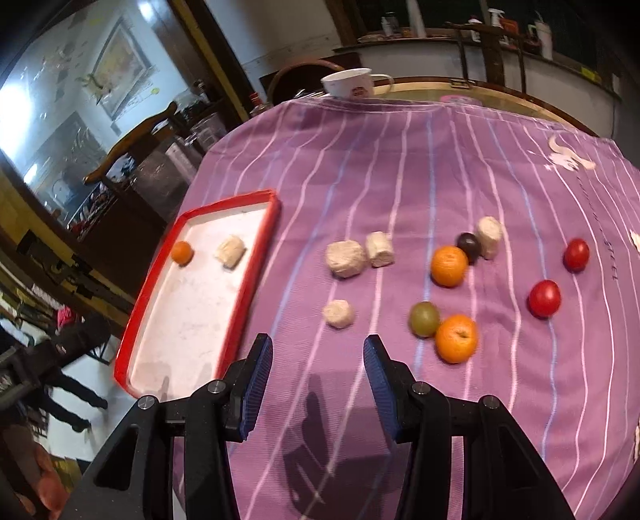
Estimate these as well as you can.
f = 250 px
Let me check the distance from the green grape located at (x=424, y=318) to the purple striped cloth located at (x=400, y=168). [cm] 22.3 cm.
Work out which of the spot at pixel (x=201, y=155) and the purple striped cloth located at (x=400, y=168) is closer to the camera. The purple striped cloth located at (x=400, y=168).
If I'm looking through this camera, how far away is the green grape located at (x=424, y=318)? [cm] 17.0 cm.
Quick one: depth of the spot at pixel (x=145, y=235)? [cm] 101.8 cm.
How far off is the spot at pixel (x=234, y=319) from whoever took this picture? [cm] 22.0 cm.
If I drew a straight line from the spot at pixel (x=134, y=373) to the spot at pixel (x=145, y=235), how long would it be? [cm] 103.0 cm.
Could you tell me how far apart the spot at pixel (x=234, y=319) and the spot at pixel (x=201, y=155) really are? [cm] 54.0 cm.
